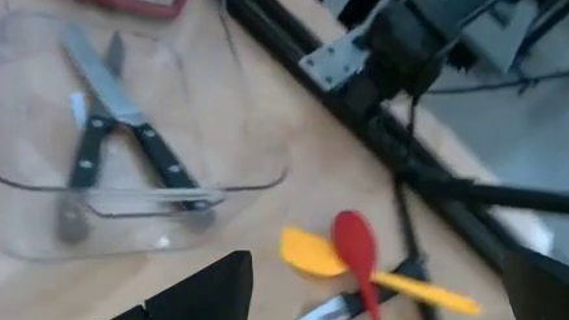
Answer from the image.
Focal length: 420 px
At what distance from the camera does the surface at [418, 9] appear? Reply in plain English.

The distance between the lens and the surface at [418, 9] is 0.437 meters.

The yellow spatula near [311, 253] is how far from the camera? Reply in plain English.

The distance between the camera and the yellow spatula near [311, 253] comes out to 0.373 meters.

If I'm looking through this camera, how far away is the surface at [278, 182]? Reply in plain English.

Along the camera's viewing axis, the surface at [278, 182] is 0.385 meters out.

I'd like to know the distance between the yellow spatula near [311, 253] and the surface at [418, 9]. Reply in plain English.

Measured in 3D, the distance from the yellow spatula near [311, 253] to the surface at [418, 9] is 0.275 meters.

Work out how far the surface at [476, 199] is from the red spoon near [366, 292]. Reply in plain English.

A string stretched from the surface at [476, 199] to the red spoon near [366, 292] would measure 0.191 meters.

